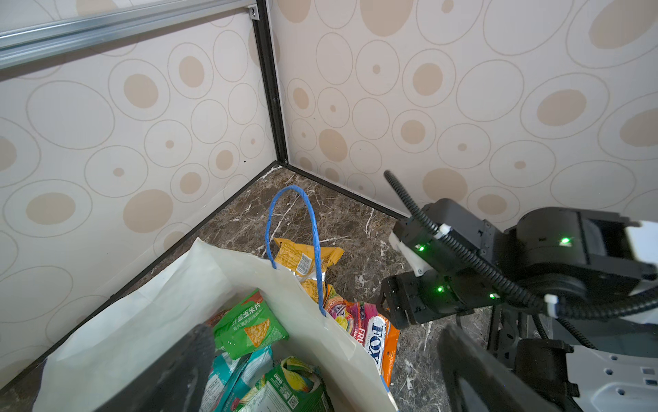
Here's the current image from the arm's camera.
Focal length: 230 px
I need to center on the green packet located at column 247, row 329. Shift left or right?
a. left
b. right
a

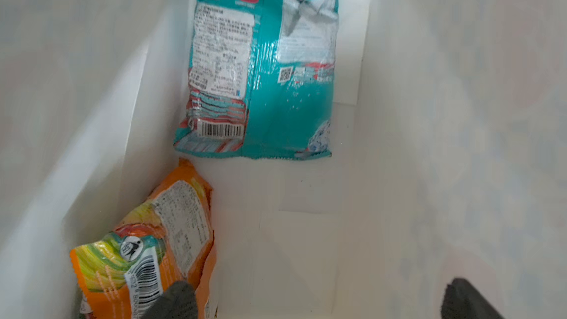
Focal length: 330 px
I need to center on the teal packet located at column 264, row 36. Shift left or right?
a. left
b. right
a

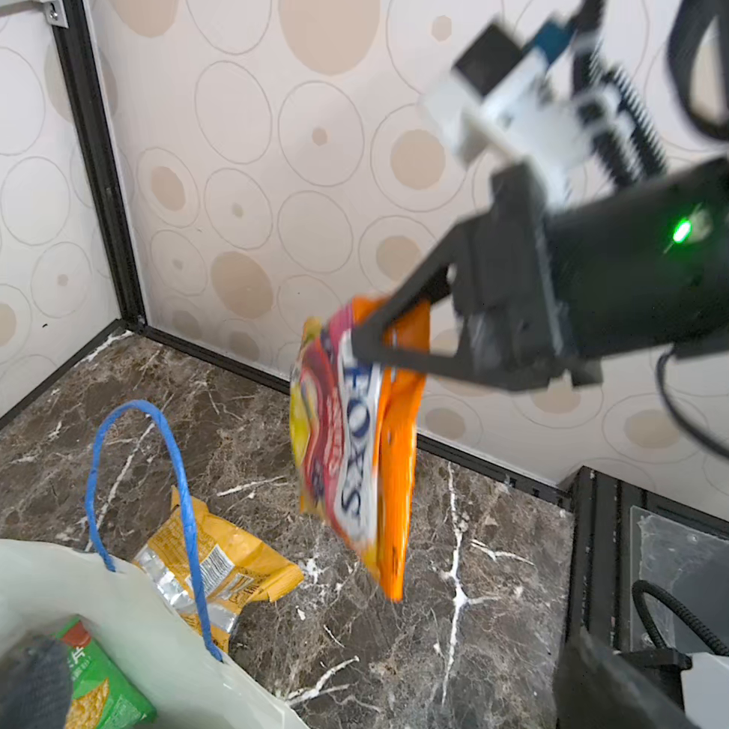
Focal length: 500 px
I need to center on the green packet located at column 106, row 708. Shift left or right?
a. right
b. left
b

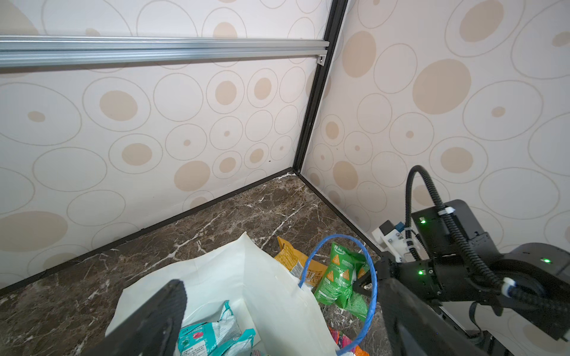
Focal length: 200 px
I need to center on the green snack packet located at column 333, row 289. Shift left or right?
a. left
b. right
b

